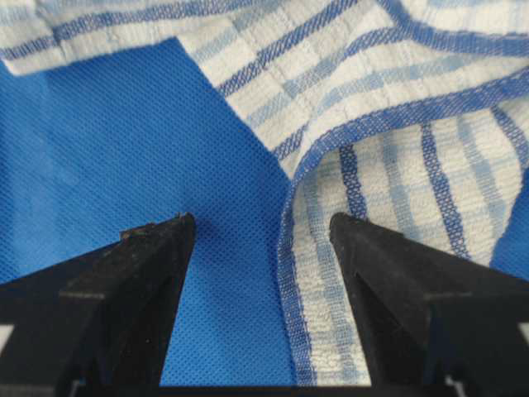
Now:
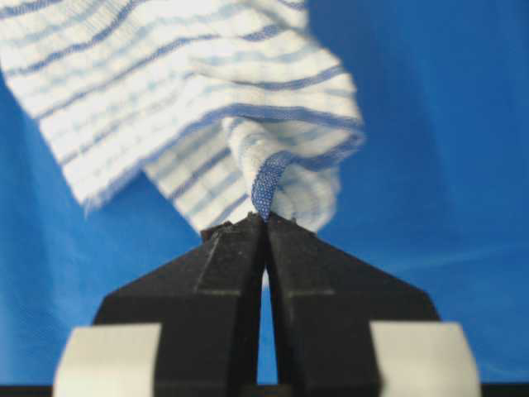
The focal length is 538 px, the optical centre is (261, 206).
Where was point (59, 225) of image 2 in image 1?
[33, 131]
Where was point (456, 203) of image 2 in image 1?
out of view
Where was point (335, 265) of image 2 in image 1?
on the gripper
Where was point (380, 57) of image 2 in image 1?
out of view
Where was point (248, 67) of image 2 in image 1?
out of view
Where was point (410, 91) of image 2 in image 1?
out of view
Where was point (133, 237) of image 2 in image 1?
[151, 161]
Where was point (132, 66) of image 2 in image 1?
out of view
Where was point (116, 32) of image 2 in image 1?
out of view
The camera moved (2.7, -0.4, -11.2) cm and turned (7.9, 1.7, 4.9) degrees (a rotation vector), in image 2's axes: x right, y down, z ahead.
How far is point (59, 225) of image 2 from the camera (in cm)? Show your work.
In image 1: (33, 131)
Lens distortion: small
Without the rotation = (33, 131) rotated by (-7.9, -1.7, -4.9) degrees = (13, 226)
Shift in x = 13 - 59 = -46 px
Pixels from centre = 13 - 261 = -248 px
Depth = (focal length * move right - pixels from centre * move ahead) / shift = (538 * 2.7 - (-248) * (-11.2)) / (-46) = (1452.6 - 2777.6) / (-46) = -1325 / (-46) = 28.8 cm
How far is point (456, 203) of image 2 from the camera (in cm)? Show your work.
In image 1: out of view, so can't triangulate
Depth by eye ~ 30.1 cm
